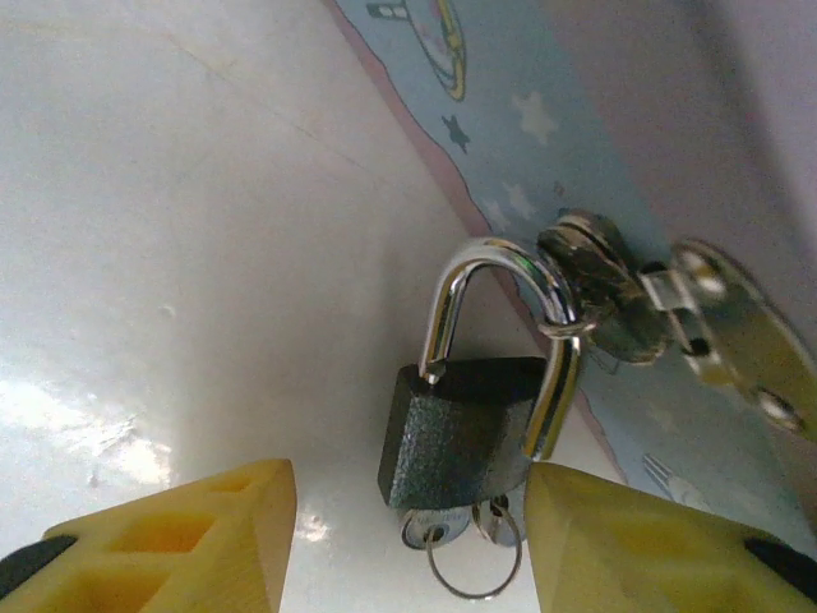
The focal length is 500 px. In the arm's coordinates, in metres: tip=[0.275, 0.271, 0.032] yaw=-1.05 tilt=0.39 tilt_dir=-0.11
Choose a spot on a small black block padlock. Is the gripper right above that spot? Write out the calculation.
Small black block padlock: pixel (455, 433)
Where the gripper would land: (413, 486)
Offset right in the picture ≈ 0.007 m
Offset up in the picture ≈ 0.011 m
Picture right, in the arm's axes = (cos(yaw), sin(yaw)) = (cos(-1.05), sin(-1.05)) = (0.498, -0.867)
Picture up, in the arm's axes = (-sin(yaw), cos(yaw)) = (0.867, 0.498)
Move = offset right × picture right + offset up × picture up = 0.007 × (0.498, -0.867) + 0.011 × (0.867, 0.498) = (0.013, -0.001) m
Target = tip + move = (0.275, 0.271) + (0.013, -0.001) = (0.288, 0.270) m
Length of the move = √(0.013² + (-0.001)²) = 0.013 m
Lined up (within 0.02 m)? 0.013 < 0.02, so yes
